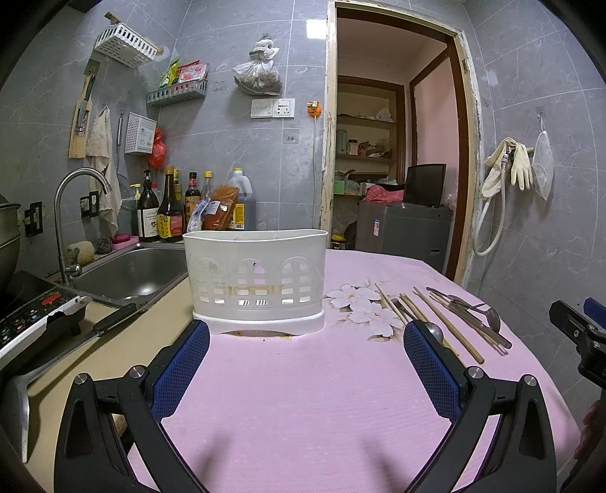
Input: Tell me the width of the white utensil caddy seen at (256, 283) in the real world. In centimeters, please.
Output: To fit around the white utensil caddy seen at (256, 283), the fingers should spread 17.5 cm.
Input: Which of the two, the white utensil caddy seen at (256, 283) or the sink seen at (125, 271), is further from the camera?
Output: When the white utensil caddy seen at (256, 283) and the sink seen at (125, 271) are compared by camera distance, the farther is the sink.
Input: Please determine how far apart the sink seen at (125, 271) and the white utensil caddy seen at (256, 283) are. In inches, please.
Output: The estimated distance from the white utensil caddy seen at (256, 283) to the sink seen at (125, 271) is 23.4 in.
